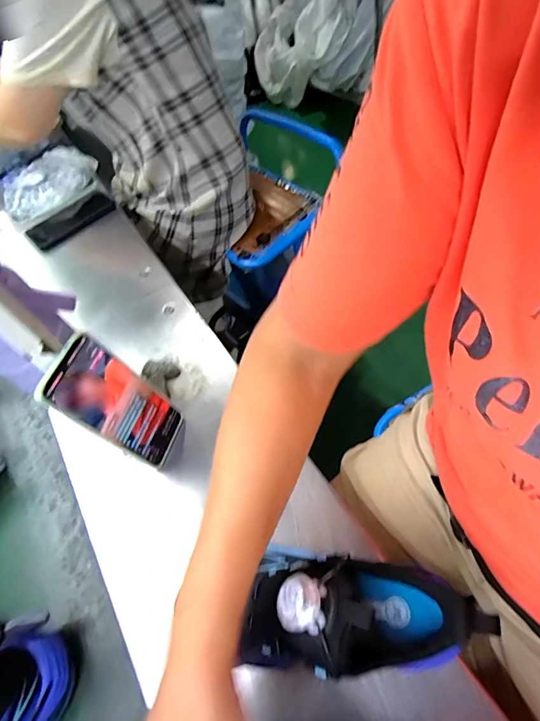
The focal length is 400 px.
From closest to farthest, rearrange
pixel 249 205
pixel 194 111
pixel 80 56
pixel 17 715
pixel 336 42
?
pixel 17 715
pixel 80 56
pixel 194 111
pixel 249 205
pixel 336 42

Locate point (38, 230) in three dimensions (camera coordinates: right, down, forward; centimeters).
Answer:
(-43.9, -24.5, 78.4)

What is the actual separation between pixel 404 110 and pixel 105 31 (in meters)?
0.683

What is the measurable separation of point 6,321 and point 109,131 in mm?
641

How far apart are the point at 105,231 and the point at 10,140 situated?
214 mm

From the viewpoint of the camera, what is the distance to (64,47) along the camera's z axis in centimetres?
63.7

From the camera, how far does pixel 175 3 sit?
2.191 ft

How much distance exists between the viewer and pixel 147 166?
796 mm

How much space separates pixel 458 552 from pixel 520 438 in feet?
0.821

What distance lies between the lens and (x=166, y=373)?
51.7 centimetres

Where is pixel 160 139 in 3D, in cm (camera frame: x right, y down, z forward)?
(-20.1, -40.6, 76.5)

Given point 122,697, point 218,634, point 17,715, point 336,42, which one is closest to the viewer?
point 218,634

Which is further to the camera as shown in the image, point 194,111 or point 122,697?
point 194,111

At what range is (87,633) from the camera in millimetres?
392

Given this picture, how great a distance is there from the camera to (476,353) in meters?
0.188

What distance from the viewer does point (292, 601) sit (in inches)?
9.54

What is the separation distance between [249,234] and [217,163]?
0.176 metres

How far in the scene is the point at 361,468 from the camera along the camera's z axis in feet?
1.507

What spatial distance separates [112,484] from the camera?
426 millimetres

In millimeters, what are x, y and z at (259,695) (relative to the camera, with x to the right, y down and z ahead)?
(-8, 266, 300)

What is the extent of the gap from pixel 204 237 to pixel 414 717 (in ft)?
2.764

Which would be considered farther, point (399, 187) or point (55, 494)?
point (55, 494)

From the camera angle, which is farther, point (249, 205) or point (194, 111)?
point (249, 205)
